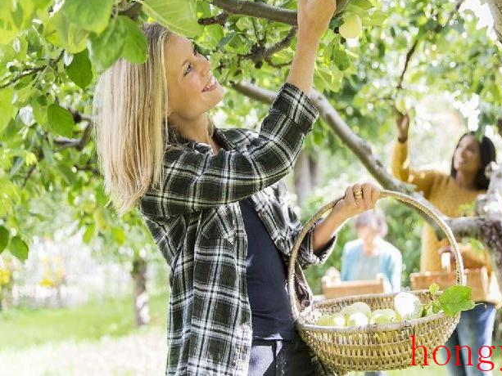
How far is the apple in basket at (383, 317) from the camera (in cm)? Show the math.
Edge pixels: (370, 317), (397, 316)
Actual size ≈ 6.2 cm
Apparent size = √((397 − 370)² + (317 − 316)²) = 27 px
Focal length ≈ 720 px
Distance from the camera = focal length × actual size ÷ apparent size = 720 × 6.2 ÷ 27 = 165.3 cm
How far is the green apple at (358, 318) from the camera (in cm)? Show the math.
Edge pixels: (347, 319), (369, 319)
Actual size ≈ 5.0 cm
Apparent size = 369 − 347 = 22 px
Distance from the camera = focal length × actual size ÷ apparent size = 720 × 5.0 ÷ 22 = 163.6 cm
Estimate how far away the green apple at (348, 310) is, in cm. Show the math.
Edge pixels: (340, 312), (354, 306)
Actual size ≈ 3.8 cm
Apparent size = √((354 − 340)² + (312 − 306)²) = 15 px
Distance from the camera = focal length × actual size ÷ apparent size = 720 × 3.8 ÷ 15 = 182.4 cm
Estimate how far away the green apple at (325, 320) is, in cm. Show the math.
Edge pixels: (316, 323), (333, 323)
Actual size ≈ 4.1 cm
Apparent size = 333 − 316 = 17 px
Distance from the camera = focal length × actual size ÷ apparent size = 720 × 4.1 ÷ 17 = 173.6 cm
